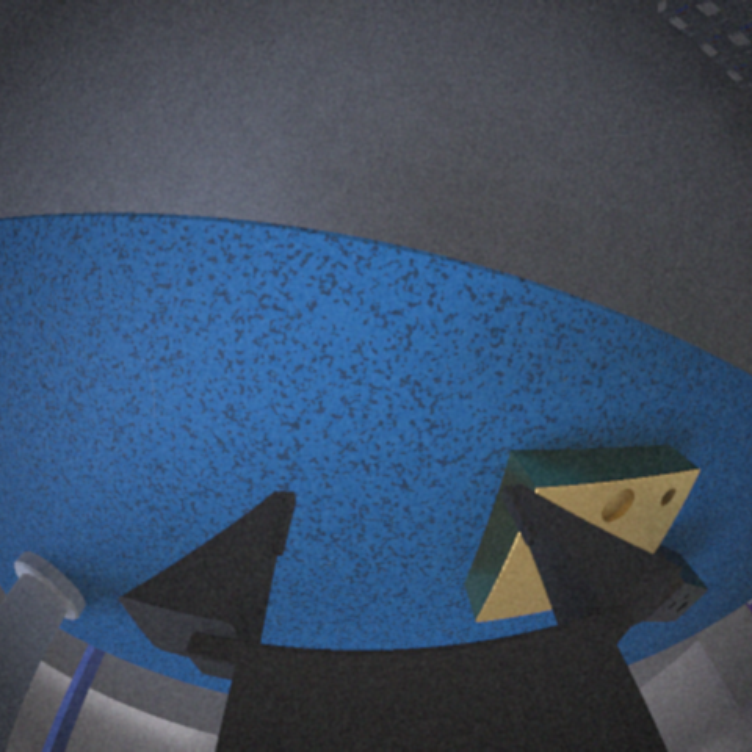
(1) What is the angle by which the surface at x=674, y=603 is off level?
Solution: About 1 degree.
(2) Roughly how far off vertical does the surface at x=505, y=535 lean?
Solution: About 0 degrees.
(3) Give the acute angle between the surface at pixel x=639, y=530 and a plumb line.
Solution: About 90 degrees.
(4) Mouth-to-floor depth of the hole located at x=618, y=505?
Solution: About 5 mm.
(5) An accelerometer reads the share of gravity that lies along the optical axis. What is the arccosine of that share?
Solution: About 20 degrees.
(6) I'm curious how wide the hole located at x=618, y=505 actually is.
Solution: About 24 mm.
